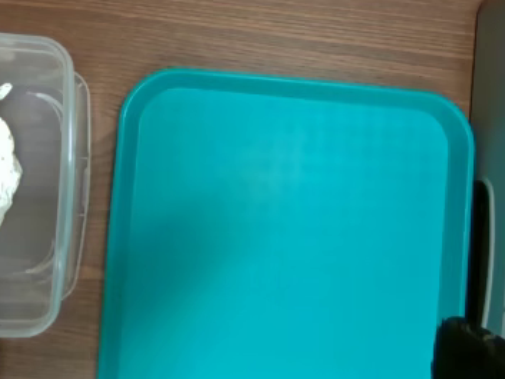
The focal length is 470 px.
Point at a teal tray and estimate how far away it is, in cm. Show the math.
Position in the image: (288, 263)
Edge pixels: (109, 245), (466, 272)
Apparent size = √((466 - 109)² + (272 - 245)²) = 358 px
Physical size ≈ 30.5 cm
Depth = focal length × physical size / apparent size = 470 × 30.5 / 358 = 40.0 cm
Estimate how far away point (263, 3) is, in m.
0.41
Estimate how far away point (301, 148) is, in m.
0.40
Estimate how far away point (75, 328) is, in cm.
38.4
